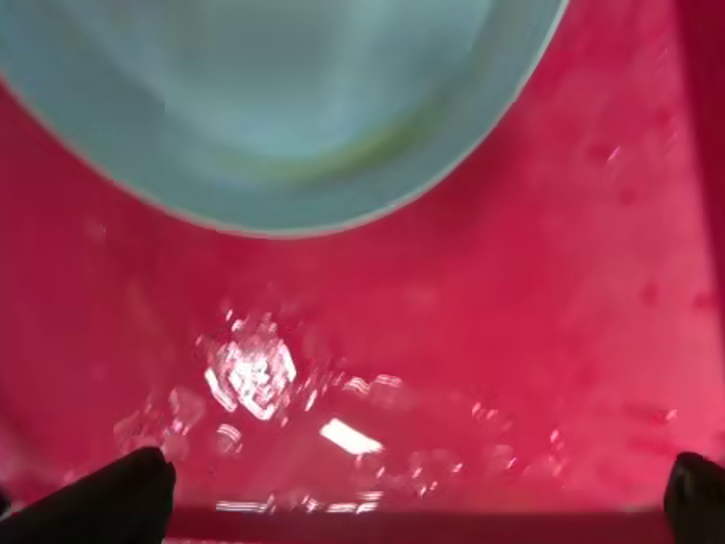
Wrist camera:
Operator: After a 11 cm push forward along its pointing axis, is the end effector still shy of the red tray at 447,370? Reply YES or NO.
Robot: NO
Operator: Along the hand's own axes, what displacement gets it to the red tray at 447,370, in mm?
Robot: 11 to the right, 34 down and 85 forward
